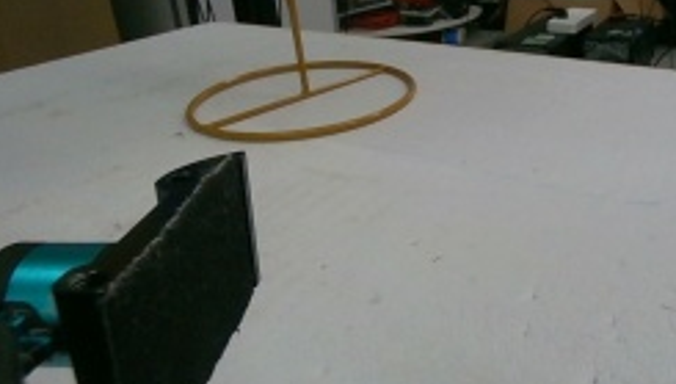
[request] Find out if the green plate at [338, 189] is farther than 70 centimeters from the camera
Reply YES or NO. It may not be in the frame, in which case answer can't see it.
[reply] can't see it
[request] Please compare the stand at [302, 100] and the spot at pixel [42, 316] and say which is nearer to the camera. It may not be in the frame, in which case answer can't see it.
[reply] the spot at pixel [42, 316]
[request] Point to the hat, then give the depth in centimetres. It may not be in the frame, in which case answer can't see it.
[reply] can't see it
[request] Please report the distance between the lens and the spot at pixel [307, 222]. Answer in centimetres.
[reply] 27.2 centimeters
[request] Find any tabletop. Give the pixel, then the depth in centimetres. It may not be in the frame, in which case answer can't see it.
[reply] [511, 285], 21.1 centimeters
